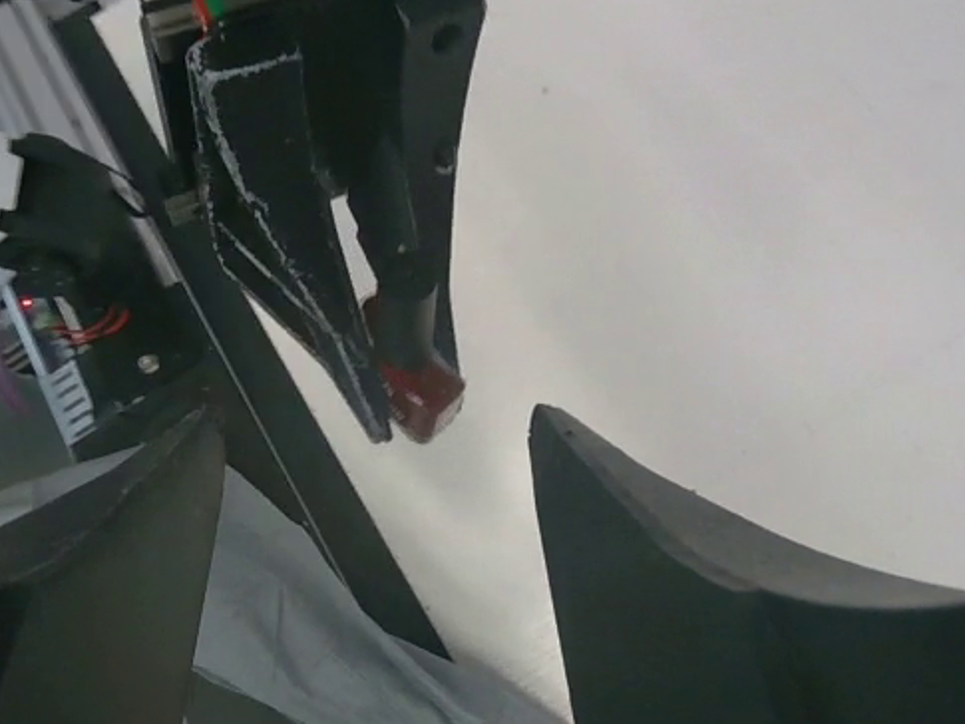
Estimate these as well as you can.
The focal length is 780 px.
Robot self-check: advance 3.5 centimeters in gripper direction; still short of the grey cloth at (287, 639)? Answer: Yes
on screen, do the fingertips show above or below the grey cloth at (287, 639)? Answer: Above
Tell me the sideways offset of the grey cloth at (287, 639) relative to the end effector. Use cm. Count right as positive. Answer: -5.5
